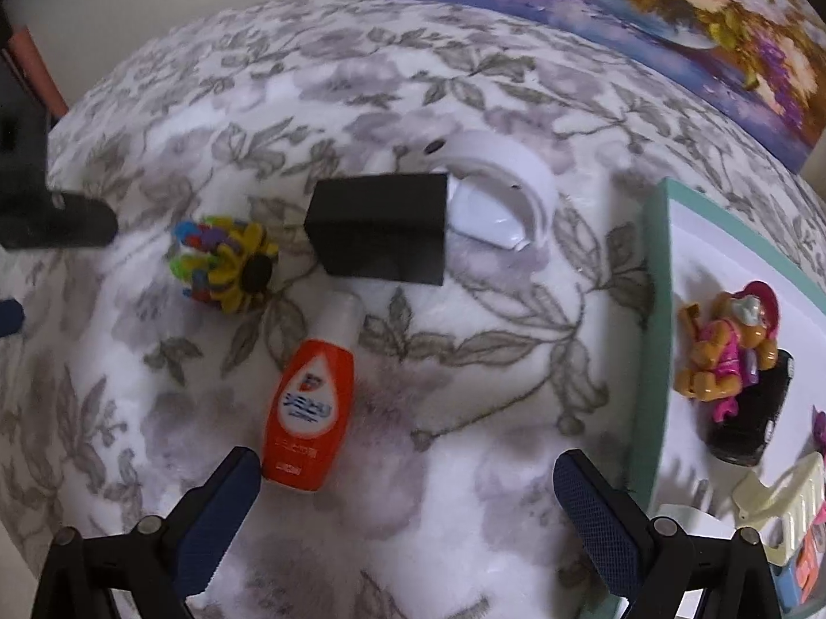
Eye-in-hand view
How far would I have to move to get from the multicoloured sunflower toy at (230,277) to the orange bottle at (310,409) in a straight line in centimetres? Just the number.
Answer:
5.9
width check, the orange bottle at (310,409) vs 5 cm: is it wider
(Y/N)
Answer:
N
